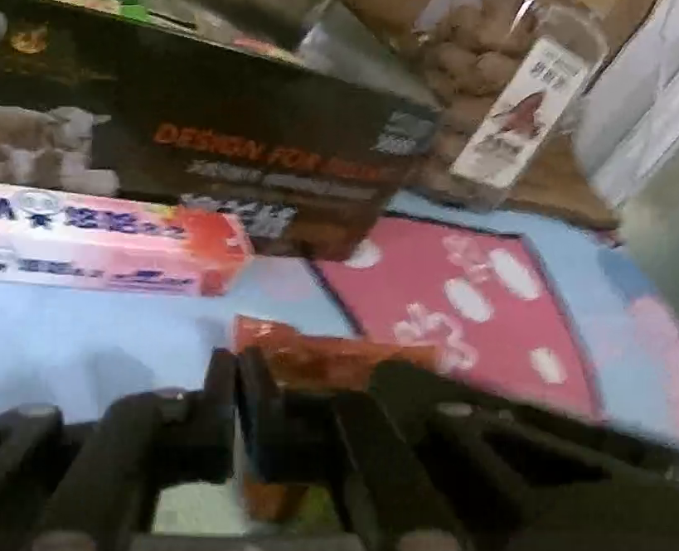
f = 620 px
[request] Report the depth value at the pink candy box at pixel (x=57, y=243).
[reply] 0.17 m
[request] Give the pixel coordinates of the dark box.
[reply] (x=148, y=114)
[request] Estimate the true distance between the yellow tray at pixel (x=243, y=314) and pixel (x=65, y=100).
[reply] no yellow tray in this image
